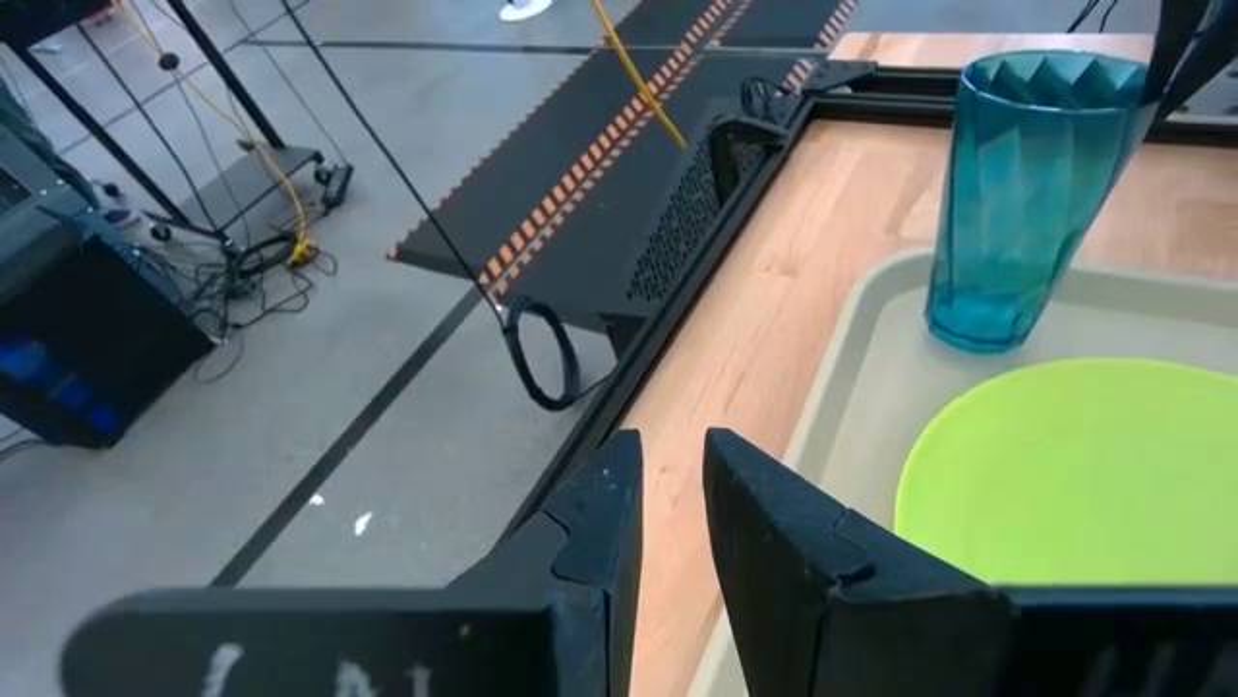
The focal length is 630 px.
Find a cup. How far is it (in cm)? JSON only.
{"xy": [1051, 117], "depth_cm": 28.7}
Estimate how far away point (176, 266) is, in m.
2.408
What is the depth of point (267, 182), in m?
2.541
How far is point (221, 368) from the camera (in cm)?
202.9
